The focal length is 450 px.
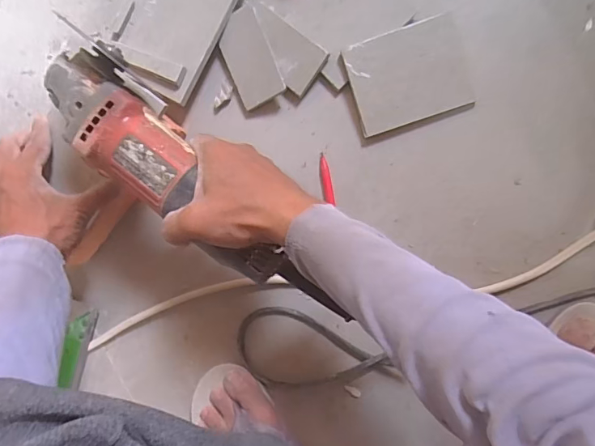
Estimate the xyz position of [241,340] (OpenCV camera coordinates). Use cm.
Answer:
(-6.2, 13.2, 51.1)

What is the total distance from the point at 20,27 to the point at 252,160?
1.255 feet

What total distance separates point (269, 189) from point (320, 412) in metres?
0.304

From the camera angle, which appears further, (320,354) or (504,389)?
(320,354)

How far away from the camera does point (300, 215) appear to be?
0.302 m

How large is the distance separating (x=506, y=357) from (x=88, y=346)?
1.509ft

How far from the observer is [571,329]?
442 millimetres

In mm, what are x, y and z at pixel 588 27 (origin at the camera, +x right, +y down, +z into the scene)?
(286, -191, 433)

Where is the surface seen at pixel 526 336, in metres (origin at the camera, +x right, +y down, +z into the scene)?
(0.128, 0.063, 0.248)

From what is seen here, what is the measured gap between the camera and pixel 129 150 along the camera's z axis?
357 mm

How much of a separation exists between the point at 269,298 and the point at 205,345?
0.092 meters

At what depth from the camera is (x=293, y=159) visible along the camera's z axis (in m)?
0.492

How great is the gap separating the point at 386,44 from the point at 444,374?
33.3 centimetres

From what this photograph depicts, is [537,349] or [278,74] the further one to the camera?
[278,74]

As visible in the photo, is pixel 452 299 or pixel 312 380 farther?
pixel 312 380

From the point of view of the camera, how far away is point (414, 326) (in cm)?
26.3

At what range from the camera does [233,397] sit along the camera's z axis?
1.612 ft

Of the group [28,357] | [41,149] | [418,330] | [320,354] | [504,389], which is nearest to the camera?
[504,389]

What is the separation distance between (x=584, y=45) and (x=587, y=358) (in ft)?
1.111

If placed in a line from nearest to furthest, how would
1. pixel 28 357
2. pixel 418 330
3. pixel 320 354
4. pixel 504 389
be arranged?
pixel 504 389 → pixel 418 330 → pixel 28 357 → pixel 320 354

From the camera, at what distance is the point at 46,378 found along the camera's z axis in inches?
14.13

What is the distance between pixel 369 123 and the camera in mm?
463

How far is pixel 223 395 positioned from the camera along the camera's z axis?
0.496 metres
